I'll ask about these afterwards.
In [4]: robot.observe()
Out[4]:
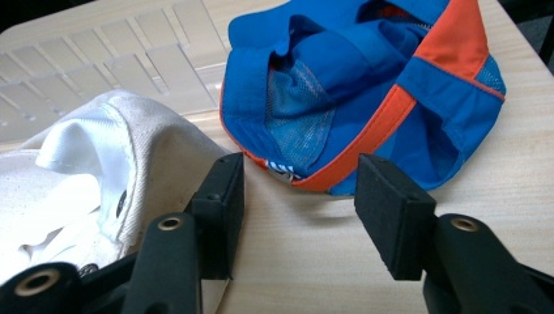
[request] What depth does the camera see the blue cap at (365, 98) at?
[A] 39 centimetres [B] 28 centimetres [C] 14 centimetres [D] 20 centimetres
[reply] [D] 20 centimetres
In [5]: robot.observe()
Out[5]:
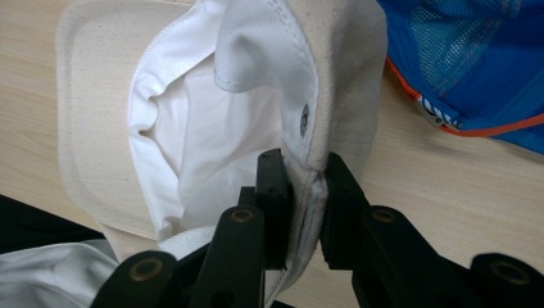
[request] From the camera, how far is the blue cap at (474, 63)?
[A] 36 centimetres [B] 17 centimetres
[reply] [B] 17 centimetres
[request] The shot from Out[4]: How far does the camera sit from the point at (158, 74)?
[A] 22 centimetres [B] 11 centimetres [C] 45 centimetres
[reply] [A] 22 centimetres
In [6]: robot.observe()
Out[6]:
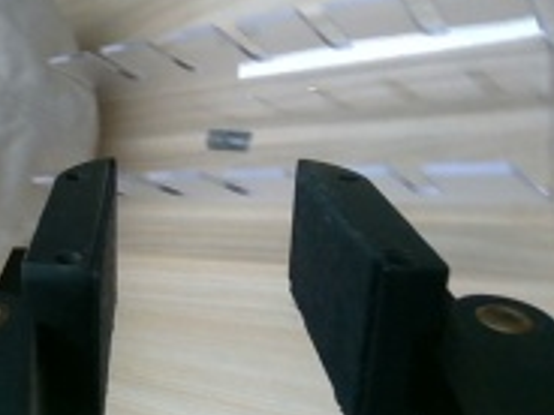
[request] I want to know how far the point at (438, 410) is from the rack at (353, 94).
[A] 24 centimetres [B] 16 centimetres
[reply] [A] 24 centimetres
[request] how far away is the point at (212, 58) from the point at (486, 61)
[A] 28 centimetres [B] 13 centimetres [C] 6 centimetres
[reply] [B] 13 centimetres
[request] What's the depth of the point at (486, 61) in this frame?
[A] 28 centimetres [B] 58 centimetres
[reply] [A] 28 centimetres
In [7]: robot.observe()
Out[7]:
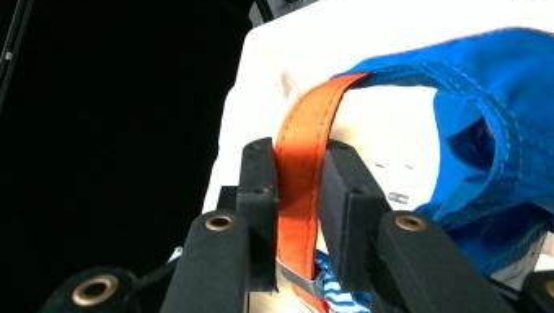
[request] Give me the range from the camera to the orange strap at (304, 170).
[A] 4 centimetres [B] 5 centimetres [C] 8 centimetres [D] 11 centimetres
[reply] [D] 11 centimetres
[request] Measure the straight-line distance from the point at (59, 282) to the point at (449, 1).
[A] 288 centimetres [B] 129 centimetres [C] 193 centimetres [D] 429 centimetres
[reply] [B] 129 centimetres
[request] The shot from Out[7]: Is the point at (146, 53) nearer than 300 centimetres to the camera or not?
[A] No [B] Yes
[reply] [B] Yes
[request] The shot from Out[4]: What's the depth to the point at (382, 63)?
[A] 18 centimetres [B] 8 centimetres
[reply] [A] 18 centimetres
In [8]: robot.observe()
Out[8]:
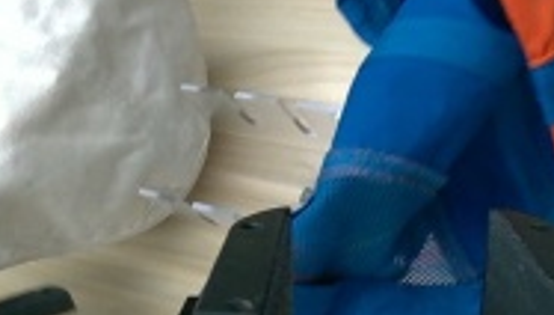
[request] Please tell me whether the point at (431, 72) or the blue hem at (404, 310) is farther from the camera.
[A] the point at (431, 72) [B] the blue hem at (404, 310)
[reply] [B] the blue hem at (404, 310)
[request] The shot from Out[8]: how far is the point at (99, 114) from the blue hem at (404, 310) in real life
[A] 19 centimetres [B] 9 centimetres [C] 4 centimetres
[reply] [A] 19 centimetres
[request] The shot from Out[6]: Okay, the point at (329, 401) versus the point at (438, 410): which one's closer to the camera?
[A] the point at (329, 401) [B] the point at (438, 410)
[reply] [B] the point at (438, 410)
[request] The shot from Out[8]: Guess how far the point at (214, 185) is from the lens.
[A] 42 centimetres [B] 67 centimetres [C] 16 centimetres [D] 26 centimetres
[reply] [A] 42 centimetres
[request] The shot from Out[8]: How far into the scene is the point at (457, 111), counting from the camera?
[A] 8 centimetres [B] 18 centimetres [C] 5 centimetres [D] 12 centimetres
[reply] [B] 18 centimetres
